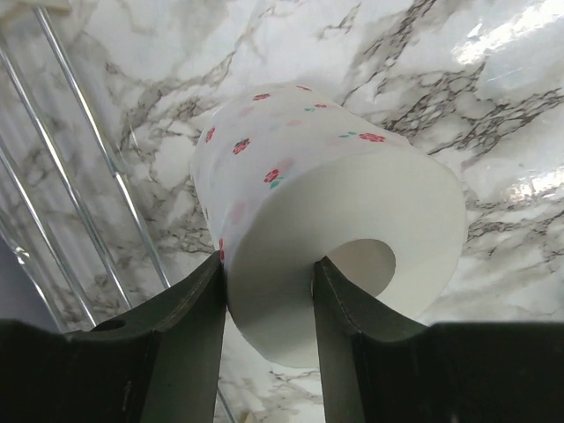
1. please estimate depth for point column 208, row 98
approx. 281 millimetres
2. i need the depth for point column 156, row 399
approx. 65 millimetres
3. Let me know the depth of point column 426, row 53.
approx. 230 millimetres
4. From where this photo was taken, how far away is point column 396, row 166?
approx. 116 millimetres
5. Given point column 519, row 63 and point column 466, row 245, return the one closer to the camera.
point column 519, row 63
6. Give the depth of point column 276, row 409 relative to the camera.
approx. 376 millimetres
7. How long would a straight line from point column 276, row 409 to point column 466, row 245 be?
approx. 266 millimetres
